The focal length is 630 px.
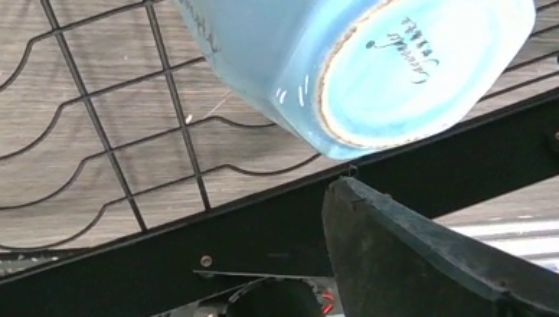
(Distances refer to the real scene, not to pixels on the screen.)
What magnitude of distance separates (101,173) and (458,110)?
212mm

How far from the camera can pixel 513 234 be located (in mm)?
531

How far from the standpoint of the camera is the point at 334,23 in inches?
5.11

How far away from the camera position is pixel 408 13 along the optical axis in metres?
0.133

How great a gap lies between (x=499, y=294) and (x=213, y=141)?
0.262 metres

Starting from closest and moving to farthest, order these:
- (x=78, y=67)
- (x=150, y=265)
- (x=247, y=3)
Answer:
(x=247, y=3) < (x=78, y=67) < (x=150, y=265)

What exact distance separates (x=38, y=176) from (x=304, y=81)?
0.213 metres

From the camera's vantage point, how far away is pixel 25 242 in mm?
337

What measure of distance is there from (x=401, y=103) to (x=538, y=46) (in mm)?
250

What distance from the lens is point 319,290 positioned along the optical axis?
1.506ft

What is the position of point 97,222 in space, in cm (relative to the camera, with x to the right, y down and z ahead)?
(-10.3, 3.7, 34.6)

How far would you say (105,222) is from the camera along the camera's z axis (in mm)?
349

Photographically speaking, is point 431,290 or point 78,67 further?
point 78,67

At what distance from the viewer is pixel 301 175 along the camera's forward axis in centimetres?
37.8

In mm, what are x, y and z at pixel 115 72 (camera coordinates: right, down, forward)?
(-76, -40, 280)

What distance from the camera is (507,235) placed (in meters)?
0.530

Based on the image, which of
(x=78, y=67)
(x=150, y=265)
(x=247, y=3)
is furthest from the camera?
(x=150, y=265)

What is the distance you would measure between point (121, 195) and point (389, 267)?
248 millimetres

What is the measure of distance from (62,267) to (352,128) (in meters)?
0.224

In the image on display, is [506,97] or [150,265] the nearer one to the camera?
[150,265]

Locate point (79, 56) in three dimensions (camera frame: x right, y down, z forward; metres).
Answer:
(-0.089, -0.045, 0.266)

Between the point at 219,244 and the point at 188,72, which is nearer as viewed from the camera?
the point at 188,72

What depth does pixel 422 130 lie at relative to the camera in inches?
6.37
